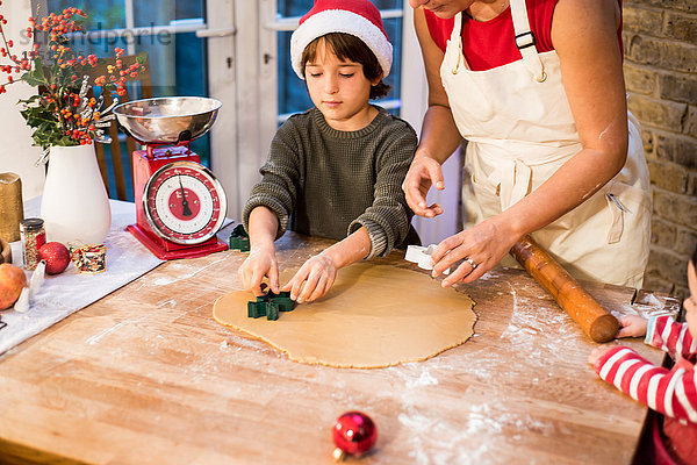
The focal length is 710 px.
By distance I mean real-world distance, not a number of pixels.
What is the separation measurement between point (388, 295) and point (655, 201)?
5.53 ft

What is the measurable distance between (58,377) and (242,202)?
1.94 metres

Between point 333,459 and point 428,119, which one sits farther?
point 428,119

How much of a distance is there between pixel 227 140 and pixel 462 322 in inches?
73.2

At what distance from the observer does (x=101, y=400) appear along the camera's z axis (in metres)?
1.07

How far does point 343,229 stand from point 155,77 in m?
1.32

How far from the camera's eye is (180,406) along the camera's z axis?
1.06 m

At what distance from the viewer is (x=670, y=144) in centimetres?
261

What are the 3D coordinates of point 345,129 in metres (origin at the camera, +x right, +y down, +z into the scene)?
(-0.01, -0.26, 1.80)

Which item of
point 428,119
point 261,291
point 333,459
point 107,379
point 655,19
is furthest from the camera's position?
point 655,19

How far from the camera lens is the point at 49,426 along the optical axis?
3.31 feet

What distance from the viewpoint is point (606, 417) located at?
3.44 ft

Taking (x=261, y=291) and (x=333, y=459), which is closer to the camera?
(x=333, y=459)

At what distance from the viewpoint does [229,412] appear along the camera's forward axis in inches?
41.1

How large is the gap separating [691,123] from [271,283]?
1.82 meters

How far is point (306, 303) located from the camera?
1411mm

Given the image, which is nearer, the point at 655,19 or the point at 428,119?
the point at 428,119

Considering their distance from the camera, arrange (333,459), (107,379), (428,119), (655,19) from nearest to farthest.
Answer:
(333,459), (107,379), (428,119), (655,19)

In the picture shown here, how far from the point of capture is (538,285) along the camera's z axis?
1.51 meters

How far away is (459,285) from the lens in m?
1.53

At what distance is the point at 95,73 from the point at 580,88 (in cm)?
139

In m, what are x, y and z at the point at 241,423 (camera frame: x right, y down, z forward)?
(-0.15, 0.27, 1.02)

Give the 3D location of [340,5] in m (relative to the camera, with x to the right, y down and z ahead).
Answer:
(-0.02, -0.54, 1.68)
